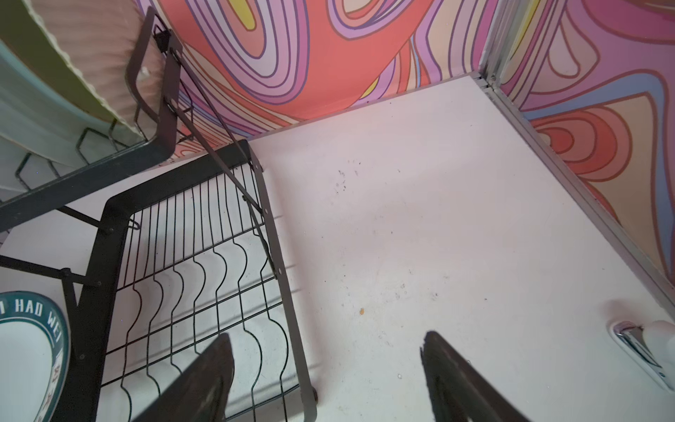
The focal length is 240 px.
Operator: Find the distance between the black dish rack seen at (184, 280) and the camera. A rough figure will do.
Robot: 367 millimetres
Operator: How far must I translate sideways so my jaws align with the black dish rack seen at (184, 280)? A rough figure will do.
Robot: 213 millimetres to the left
